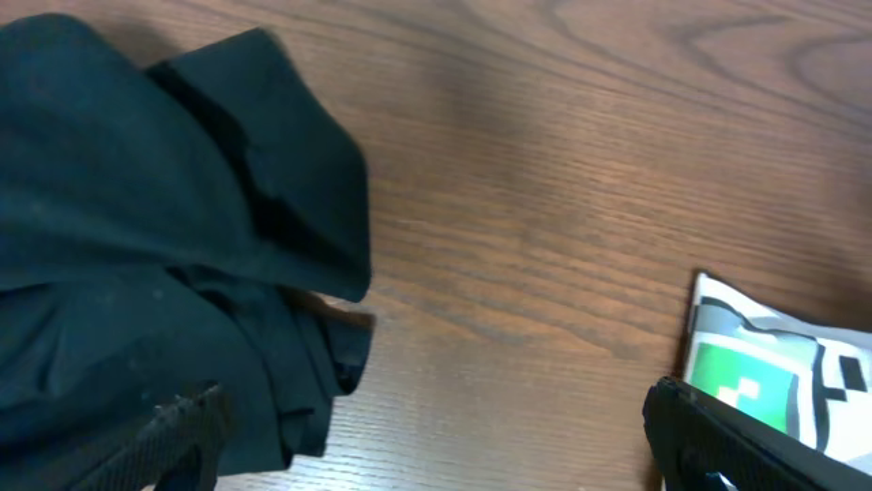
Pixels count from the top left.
Tell me if the black garment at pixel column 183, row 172 is further right than the fingers. Write 1 for yes and 0 for no.
0
How far is the black garment beyond where the jaws currently end, along the gripper axis in inches? Reply in plain English.
5.9 inches from the fingertips.
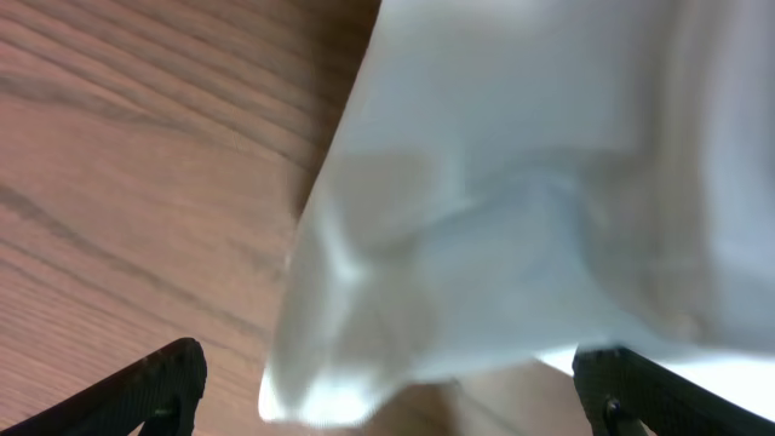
Tell me if the white garment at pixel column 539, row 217 is further right than the fingers. Write 1 for yes and 0 for no.
1
How far is the white garment beyond where the jaws currently end, along the gripper axis in inches? Reply in plain English.
1.3 inches from the fingertips.
